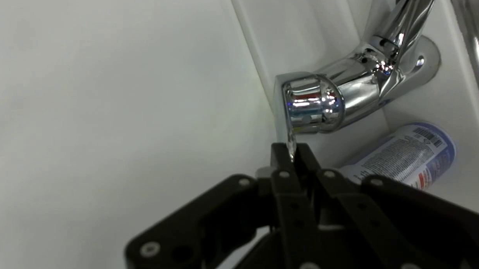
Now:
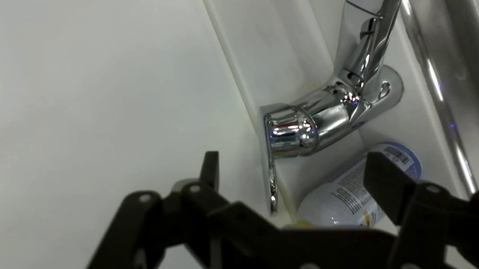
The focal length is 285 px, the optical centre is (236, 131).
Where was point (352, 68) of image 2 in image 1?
[385, 34]
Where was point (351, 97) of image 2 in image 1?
[384, 67]
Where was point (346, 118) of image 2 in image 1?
[376, 91]
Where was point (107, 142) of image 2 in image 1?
[103, 110]
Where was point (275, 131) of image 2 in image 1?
[294, 102]
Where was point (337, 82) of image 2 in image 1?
[367, 49]
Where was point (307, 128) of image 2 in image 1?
[331, 101]
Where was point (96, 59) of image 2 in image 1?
[92, 14]
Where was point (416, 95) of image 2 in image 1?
[455, 69]
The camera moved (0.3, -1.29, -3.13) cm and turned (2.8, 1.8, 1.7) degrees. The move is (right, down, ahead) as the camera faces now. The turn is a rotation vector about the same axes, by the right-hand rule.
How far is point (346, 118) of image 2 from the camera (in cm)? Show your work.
Same point in image 1: (376, 91)
Lens distortion: small
With the camera's turn undone = (376, 91) rotated by (-2.8, -1.8, -1.7) degrees = (363, 102)
Parallax in x = 363 - 346 = 17 px
Pixels from centre = 363 - 236 = 127 px
Depth = (focal length * move right - pixels from centre * move ahead) / parallax = (285 * 0.3 - 127 * (-3.13)) / 17 = (85.5 - (-397.51)) / 17 = 483.01 / 17 = 28.4 cm
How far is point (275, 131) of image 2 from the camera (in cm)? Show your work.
Same point in image 1: (294, 102)
Lens distortion: small
With the camera's turn undone = (294, 102) rotated by (-2.8, -1.8, -1.7) degrees = (284, 115)
Parallax in y = 115 - 131 = -16 px
Pixels from centre = 115 - 131 = -16 px
Depth = (focal length * move down - pixels from centre * move ahead) / parallax = (285 * (-1.29) - (-16) * (-3.13)) / (-16) = (-367.65 - 50.08) / (-16) = -417.73 / (-16) = 26.1 cm
